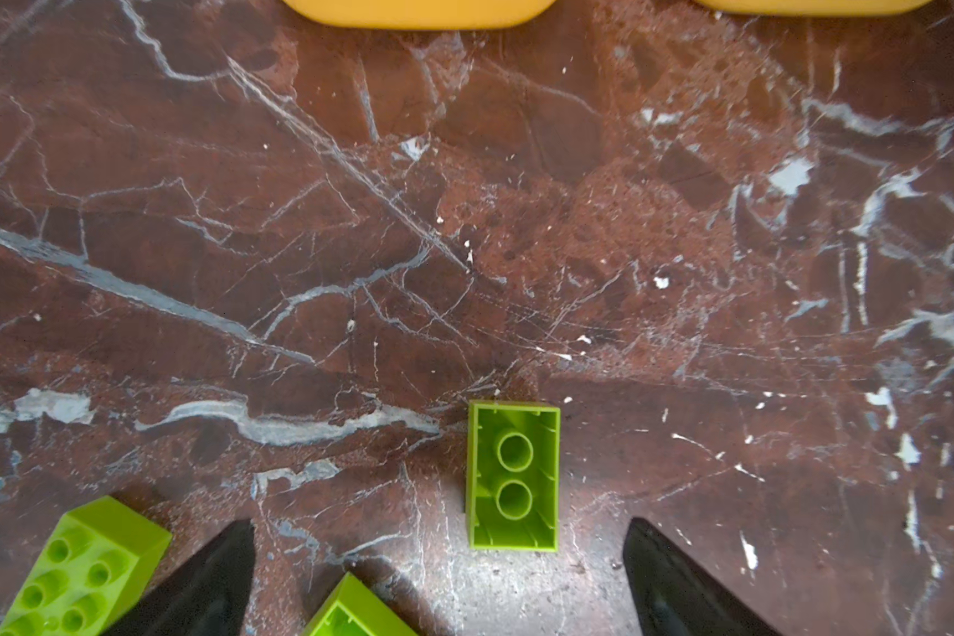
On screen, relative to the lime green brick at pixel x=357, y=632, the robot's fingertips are higher.
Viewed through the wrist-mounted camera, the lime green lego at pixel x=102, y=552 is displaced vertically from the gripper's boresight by 3.9 centimeters down.
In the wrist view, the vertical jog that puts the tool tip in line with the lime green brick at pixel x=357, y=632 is 6.4 centimeters down.
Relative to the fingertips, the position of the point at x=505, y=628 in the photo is lower.
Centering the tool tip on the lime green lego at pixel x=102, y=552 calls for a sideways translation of 12.0 centimeters left.
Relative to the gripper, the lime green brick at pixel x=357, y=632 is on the left.
